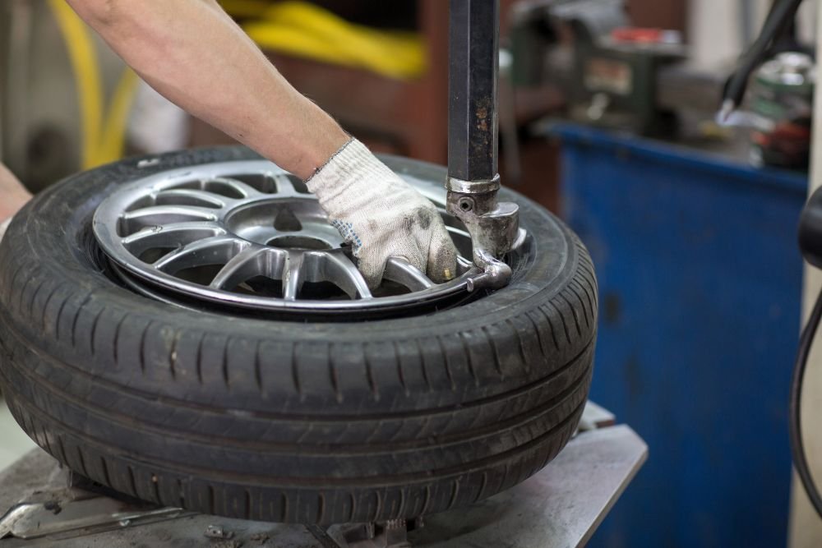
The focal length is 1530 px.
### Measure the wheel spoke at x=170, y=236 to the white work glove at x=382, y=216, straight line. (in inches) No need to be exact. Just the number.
9

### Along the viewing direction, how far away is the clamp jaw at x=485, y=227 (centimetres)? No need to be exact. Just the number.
147

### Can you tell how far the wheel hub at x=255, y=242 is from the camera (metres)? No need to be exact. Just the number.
1.52

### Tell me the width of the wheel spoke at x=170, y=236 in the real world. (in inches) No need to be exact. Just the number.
1

